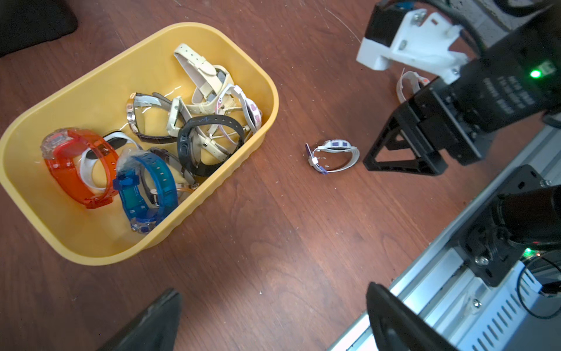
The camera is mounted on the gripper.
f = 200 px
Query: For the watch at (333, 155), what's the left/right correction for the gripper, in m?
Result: right: 0.080
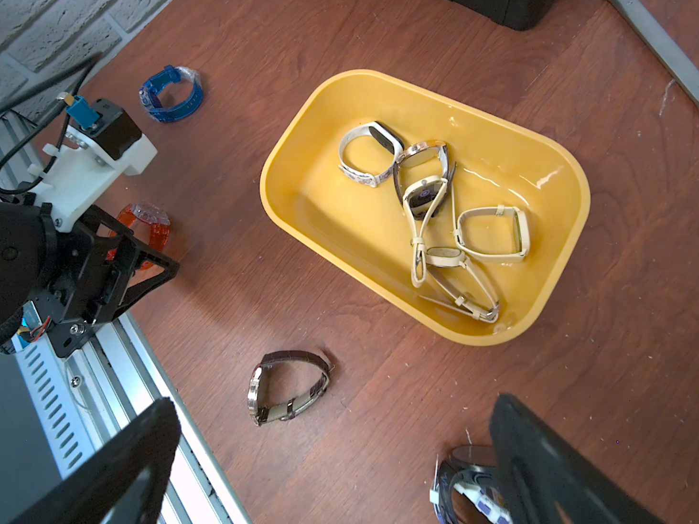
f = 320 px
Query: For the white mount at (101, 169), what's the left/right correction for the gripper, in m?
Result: left: 0.176
